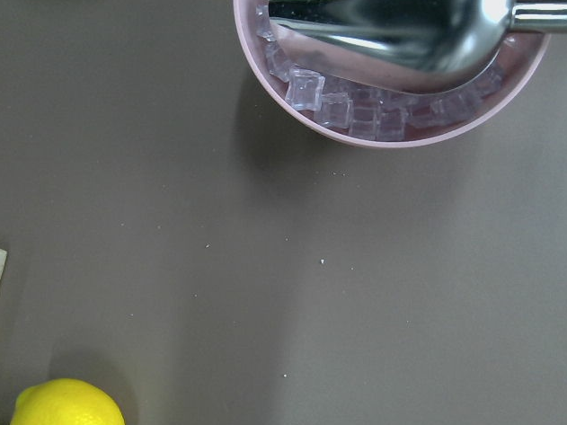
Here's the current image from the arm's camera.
Query: farther from camera: the point at (395, 266) than the point at (376, 101)?
A) Yes
B) No
Result: A
Query: What depth would a depth sensor at the camera report for the point at (97, 240)?
A) 367 millimetres
B) 733 millimetres
C) 1465 millimetres
Result: A
Query: Let me know the depth of the point at (515, 201).
A) 604 millimetres
B) 342 millimetres
Result: B
Query: depth of the point at (128, 43)
A) 374 millimetres
B) 90 millimetres
C) 144 millimetres
D) 232 millimetres
Result: A
Query: How much is the distance from the point at (376, 101) to the point at (515, 201)?
A) 20 millimetres
B) 39 millimetres
C) 149 millimetres
D) 76 millimetres
Result: C
